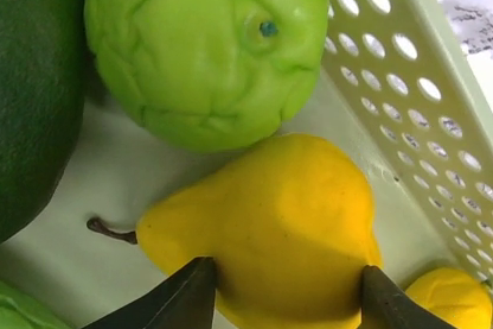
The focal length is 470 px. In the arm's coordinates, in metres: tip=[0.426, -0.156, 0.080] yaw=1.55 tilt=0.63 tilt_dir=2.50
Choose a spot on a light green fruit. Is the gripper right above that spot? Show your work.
Light green fruit: pixel (207, 17)
Spot straight below the gripper: (284, 276)
Offset right in the picture ≈ -0.020 m
Offset up in the picture ≈ 0.077 m
Picture right, in the arm's axes = (cos(yaw), sin(yaw)) = (cos(1.55), sin(1.55)) = (0.021, 1.000)
Picture up, in the arm's axes = (-sin(yaw), cos(yaw)) = (-1.000, 0.021)
Move = offset right · picture right + offset up · picture up = -0.020 · (0.021, 1.000) + 0.077 · (-1.000, 0.021) = (-0.077, -0.018) m
New position = tip + move = (0.426, -0.156) + (-0.077, -0.018) = (0.349, -0.174) m
Length of the move = √((-0.077)² + (-0.018)²) = 0.079 m
Lined up (within 0.02 m)? 0.079 ≥ 0.02, so no
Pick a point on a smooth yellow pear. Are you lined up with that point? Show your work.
Smooth yellow pear: pixel (283, 217)
Spot straight below the gripper: (284, 276)
Offset right in the picture ≈ 0.000 m
Offset up in the picture ≈ 0.022 m
Picture right, in the arm's axes = (cos(yaw), sin(yaw)) = (cos(1.55), sin(1.55)) = (0.021, 1.000)
Picture up, in the arm's axes = (-sin(yaw), cos(yaw)) = (-1.000, 0.021)
Move = offset right · picture right + offset up · picture up = 0.000 · (0.021, 1.000) + 0.022 · (-1.000, 0.021) = (-0.022, 0.000) m
New position = tip + move = (0.426, -0.156) + (-0.022, 0.000) = (0.404, -0.156) m
Length of the move = √((-0.022)² + 0.000²) = 0.022 m
Lined up (within 0.02 m)? 0.022 ≥ 0.02, so no
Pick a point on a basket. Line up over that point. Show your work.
Basket: pixel (399, 102)
Spot straight below the gripper: (284, 276)
Offset right in the picture ≈ 0.046 m
Offset up in the picture ≈ 0.051 m
Picture right, in the arm's axes = (cos(yaw), sin(yaw)) = (cos(1.55), sin(1.55)) = (0.021, 1.000)
Picture up, in the arm's axes = (-sin(yaw), cos(yaw)) = (-1.000, 0.021)
Move = offset right · picture right + offset up · picture up = 0.046 · (0.021, 1.000) + 0.051 · (-1.000, 0.021) = (-0.050, 0.047) m
New position = tip + move = (0.426, -0.156) + (-0.050, 0.047) = (0.376, -0.109) m
Length of the move = √((-0.050)² + 0.047²) = 0.069 m
Lined up already (within 0.02 m)? 0.069 ≥ 0.02, so no
